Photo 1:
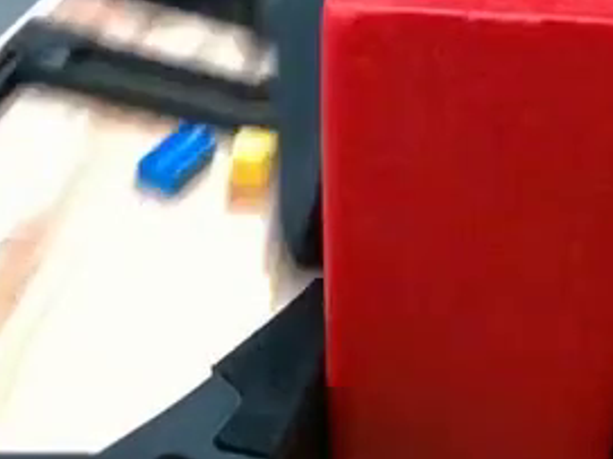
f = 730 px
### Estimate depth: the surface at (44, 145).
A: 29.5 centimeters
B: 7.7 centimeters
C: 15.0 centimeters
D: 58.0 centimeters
D

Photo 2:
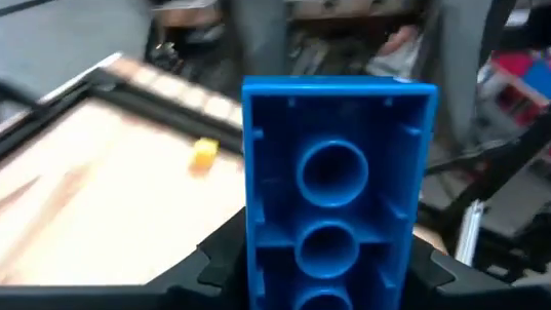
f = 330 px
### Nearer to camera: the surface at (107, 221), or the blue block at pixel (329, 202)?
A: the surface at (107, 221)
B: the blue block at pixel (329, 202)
B

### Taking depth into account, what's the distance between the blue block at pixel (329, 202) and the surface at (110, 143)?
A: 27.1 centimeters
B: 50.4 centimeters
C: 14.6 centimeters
B

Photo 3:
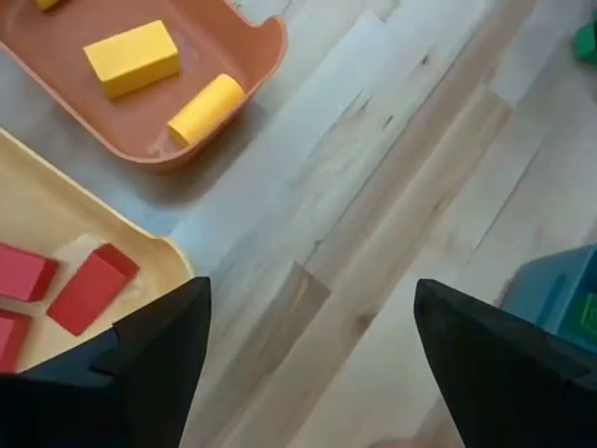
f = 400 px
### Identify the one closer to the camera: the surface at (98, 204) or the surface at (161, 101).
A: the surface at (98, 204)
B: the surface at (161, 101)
A

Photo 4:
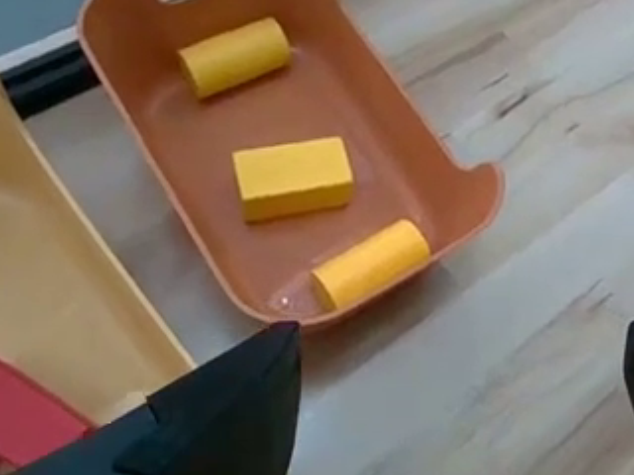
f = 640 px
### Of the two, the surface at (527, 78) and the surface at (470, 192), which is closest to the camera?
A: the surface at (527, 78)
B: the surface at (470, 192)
B

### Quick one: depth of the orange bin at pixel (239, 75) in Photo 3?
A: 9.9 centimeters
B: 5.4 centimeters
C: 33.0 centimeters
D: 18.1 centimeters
C

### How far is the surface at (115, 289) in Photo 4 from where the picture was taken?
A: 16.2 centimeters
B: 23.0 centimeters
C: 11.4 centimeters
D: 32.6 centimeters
D

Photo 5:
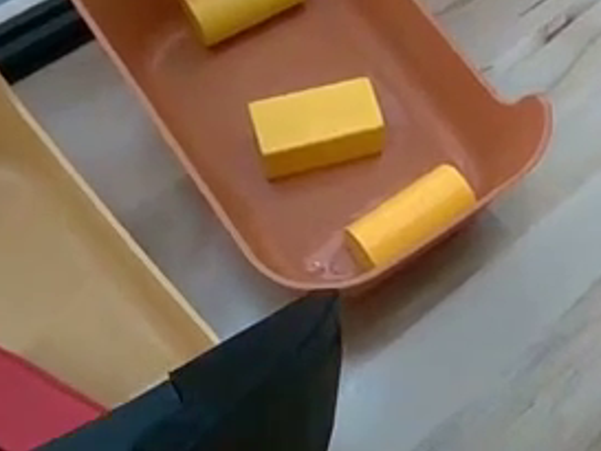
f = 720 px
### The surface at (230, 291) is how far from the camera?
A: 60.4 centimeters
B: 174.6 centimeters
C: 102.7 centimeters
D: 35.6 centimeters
D

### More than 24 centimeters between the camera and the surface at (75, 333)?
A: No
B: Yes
B

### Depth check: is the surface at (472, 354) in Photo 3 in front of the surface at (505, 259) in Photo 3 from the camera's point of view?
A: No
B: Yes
B

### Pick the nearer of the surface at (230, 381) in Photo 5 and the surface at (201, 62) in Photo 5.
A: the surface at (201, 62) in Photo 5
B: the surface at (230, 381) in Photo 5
B

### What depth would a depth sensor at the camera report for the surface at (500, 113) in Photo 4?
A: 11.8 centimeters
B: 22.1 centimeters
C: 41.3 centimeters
C

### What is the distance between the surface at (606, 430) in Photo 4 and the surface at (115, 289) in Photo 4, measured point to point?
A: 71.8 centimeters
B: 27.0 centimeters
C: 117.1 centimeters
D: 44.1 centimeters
B

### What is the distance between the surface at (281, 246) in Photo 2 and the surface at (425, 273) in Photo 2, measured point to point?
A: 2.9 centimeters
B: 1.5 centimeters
A

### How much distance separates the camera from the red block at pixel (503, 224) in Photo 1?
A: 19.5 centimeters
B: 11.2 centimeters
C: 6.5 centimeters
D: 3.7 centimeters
C

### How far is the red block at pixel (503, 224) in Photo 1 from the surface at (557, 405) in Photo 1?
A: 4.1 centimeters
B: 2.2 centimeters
B

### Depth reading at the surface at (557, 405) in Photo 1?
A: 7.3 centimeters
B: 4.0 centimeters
A

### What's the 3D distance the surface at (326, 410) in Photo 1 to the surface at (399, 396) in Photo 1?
0.8 centimeters

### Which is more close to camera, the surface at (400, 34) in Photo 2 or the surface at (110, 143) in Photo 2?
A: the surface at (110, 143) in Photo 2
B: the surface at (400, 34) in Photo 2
B

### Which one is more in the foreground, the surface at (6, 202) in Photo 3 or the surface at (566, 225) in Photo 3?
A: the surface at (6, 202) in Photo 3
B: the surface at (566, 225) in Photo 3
A

